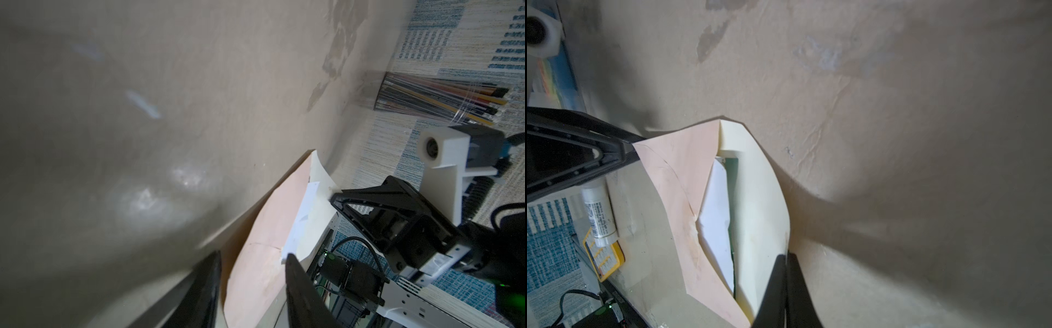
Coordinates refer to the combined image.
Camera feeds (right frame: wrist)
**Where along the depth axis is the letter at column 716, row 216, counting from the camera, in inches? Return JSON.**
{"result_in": 5.8}

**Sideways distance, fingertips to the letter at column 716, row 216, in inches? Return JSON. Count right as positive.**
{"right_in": -2.1}

